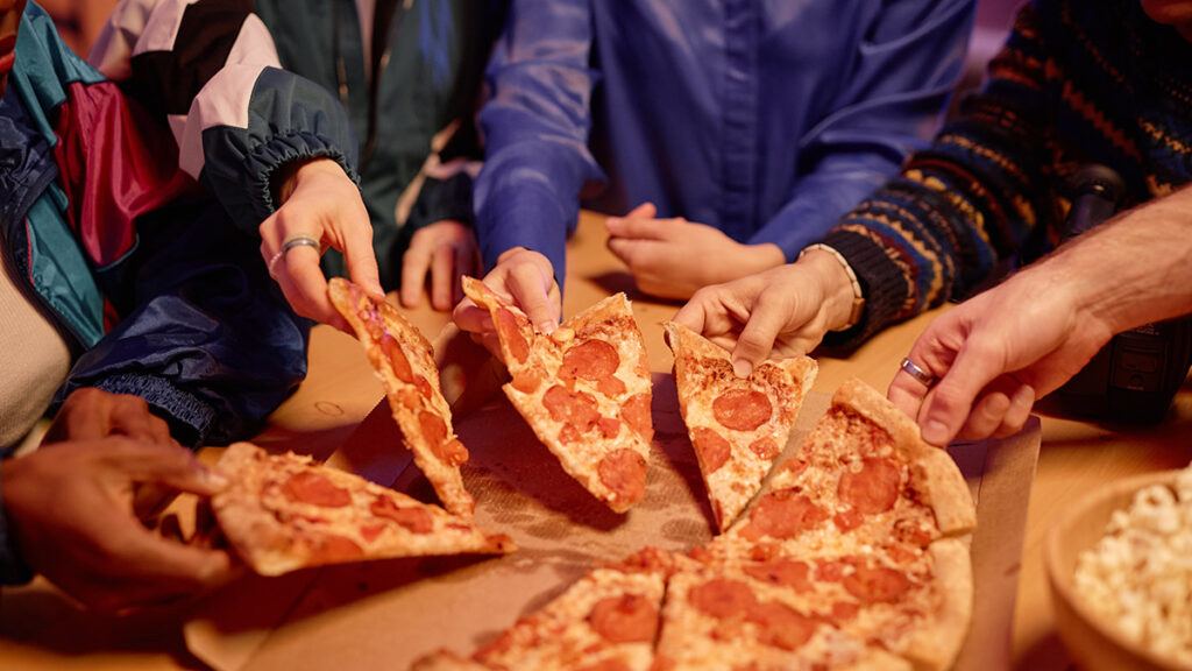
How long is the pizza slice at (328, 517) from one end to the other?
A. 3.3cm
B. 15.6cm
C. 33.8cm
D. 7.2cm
B
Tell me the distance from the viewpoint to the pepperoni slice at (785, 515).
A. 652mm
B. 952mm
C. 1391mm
A
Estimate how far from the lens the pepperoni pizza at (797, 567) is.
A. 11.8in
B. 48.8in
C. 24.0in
C
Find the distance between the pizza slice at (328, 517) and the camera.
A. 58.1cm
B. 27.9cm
A
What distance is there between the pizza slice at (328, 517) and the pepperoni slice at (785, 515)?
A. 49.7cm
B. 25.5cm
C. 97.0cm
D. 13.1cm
B
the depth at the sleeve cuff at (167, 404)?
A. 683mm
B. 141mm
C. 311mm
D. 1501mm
A
